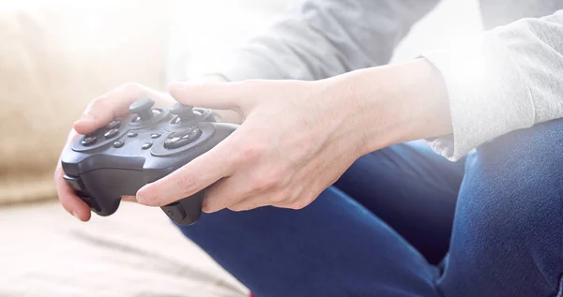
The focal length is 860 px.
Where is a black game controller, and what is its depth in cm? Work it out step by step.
Pixel: (142, 156)
Endpoints: (67, 181), (235, 125)
Span in pixels = sqrt((235 - 67)**2 + (181 - 125)**2) = 177 px
Actual span ~ 13.0 cm
Distance from the camera = focal length * actual span / span in pixels = 860 * 13.0 / 177 = 63.2 cm
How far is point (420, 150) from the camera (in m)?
0.840
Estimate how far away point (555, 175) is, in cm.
57.9
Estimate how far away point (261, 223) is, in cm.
72.9
